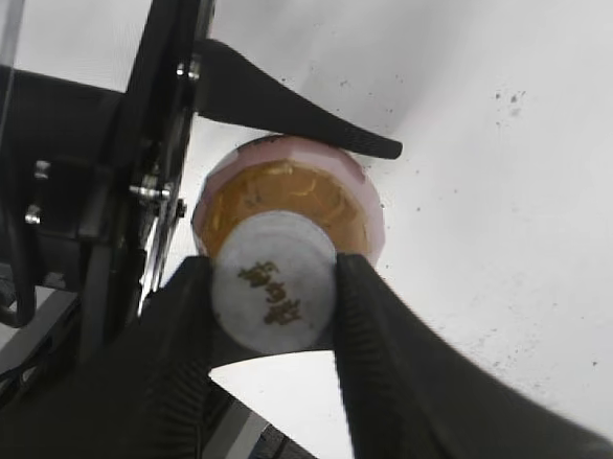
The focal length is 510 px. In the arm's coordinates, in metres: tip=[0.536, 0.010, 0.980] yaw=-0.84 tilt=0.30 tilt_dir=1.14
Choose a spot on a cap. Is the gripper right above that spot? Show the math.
Cap: pixel (274, 295)
Spot straight below the gripper: (275, 296)
Gap right in the picture ≈ 0.002 m
Gap up in the picture ≈ 0.005 m
Picture right, in the arm's axes = (cos(yaw), sin(yaw)) = (cos(-0.84), sin(-0.84)) = (0.667, -0.745)
Picture up, in the arm's axes = (-sin(yaw), cos(yaw)) = (0.745, 0.667)
Move = gap right × picture right + gap up × picture up = 0.002 × (0.667, -0.745) + 0.005 × (0.745, 0.667) = (0.005, 0.002) m
Target = tip + move = (0.536, 0.010) + (0.005, 0.002) = (0.541, 0.012) m
Distance to move = √(0.005² + 0.002²) = 0.005 m
Lined up (within 0.02 m)? 0.005 < 0.02, so yes
